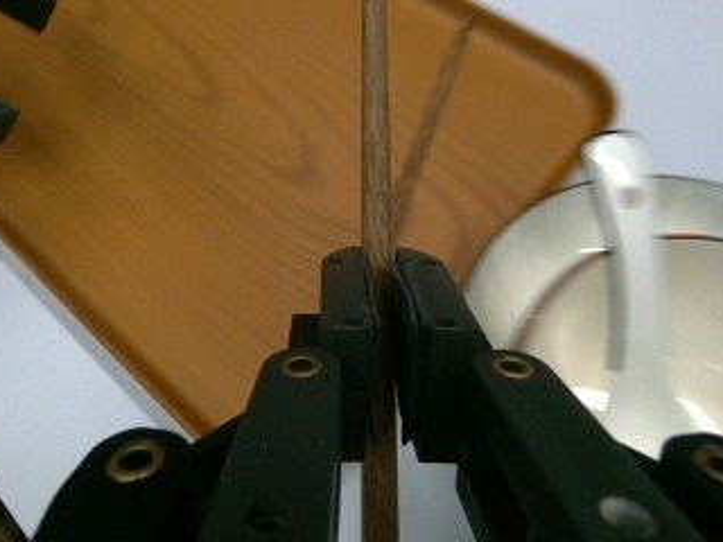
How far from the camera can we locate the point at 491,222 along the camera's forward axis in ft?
0.769

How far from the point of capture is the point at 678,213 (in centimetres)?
21.6

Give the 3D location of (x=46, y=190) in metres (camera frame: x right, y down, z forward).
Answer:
(-0.155, -0.040, 0.233)

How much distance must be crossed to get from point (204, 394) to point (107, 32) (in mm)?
225

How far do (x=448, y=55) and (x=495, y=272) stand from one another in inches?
5.76

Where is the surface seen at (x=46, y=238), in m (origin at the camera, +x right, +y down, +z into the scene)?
(-0.148, -0.015, 0.222)

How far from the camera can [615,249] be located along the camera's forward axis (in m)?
0.143

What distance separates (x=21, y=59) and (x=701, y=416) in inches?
14.50

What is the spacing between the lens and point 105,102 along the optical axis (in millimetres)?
257

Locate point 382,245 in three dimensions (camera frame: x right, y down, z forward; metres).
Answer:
(0.004, -0.005, 0.101)

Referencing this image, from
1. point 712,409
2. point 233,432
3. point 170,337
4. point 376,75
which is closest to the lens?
point 233,432

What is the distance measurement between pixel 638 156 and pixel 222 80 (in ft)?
0.695

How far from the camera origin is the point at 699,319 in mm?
173

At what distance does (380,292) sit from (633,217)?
0.087m

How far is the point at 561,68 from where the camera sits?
27.1 centimetres

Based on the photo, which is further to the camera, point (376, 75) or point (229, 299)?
point (229, 299)

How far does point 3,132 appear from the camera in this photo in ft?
0.611

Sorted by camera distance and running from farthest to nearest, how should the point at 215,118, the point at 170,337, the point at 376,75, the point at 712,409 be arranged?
the point at 215,118 → the point at 170,337 → the point at 712,409 → the point at 376,75

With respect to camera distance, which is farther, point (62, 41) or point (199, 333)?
point (62, 41)

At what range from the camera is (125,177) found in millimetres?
238

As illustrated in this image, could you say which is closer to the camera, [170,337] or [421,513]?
[421,513]

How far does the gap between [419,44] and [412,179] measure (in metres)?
0.095

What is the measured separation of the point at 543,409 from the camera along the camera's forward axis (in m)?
0.063
